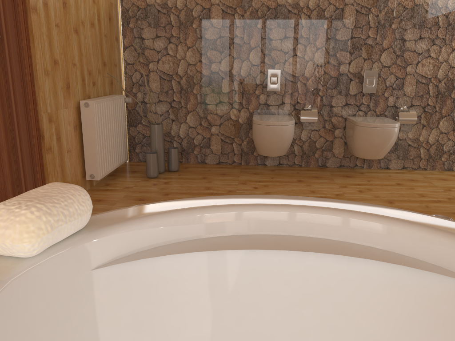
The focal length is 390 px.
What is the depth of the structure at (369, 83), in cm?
362.3
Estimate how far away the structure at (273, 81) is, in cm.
368.8
